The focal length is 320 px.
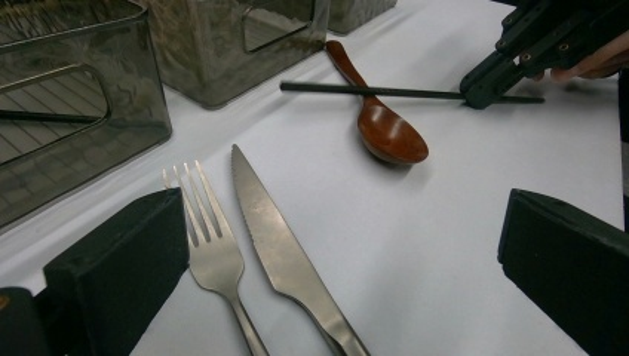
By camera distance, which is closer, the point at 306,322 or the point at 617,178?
the point at 306,322

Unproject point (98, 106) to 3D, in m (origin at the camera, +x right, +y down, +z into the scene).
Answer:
(-0.150, -0.050, 0.222)

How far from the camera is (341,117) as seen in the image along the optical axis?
0.243 meters

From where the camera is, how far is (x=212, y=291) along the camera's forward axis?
5.63 inches

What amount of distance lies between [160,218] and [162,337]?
0.277ft

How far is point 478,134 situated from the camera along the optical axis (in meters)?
0.247

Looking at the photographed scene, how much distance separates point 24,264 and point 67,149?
0.183 feet

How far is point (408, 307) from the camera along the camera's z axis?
0.484ft

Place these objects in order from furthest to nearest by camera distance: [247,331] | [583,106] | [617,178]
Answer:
[583,106] > [617,178] > [247,331]

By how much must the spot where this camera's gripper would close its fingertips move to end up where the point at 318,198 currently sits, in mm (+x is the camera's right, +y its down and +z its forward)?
(-8, 4, 74)

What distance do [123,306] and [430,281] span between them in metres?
0.138

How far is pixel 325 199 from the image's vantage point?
18.8 cm

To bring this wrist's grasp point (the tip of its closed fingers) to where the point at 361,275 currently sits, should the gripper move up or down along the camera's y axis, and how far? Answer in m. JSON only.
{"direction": "down", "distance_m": 0.040}

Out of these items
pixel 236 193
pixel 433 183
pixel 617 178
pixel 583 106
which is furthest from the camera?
pixel 583 106

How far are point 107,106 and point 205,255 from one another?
93 millimetres

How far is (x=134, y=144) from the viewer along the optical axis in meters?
0.188

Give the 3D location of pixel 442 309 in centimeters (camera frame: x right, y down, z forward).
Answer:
(5.9, 6.1, 14.9)

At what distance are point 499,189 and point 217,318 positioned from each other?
0.603 ft

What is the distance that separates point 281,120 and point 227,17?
7.4cm

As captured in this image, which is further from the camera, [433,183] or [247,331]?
[433,183]

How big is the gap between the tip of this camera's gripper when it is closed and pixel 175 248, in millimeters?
57

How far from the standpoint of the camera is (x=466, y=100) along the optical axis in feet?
0.879

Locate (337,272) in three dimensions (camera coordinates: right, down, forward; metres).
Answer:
(0.011, 0.046, 0.157)

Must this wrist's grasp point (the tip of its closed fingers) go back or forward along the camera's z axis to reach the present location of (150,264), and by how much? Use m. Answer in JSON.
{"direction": "back", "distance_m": 0.046}

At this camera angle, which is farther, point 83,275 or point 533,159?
point 533,159

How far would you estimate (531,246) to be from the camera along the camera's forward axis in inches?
2.91

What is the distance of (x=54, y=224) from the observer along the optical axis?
15.9 centimetres
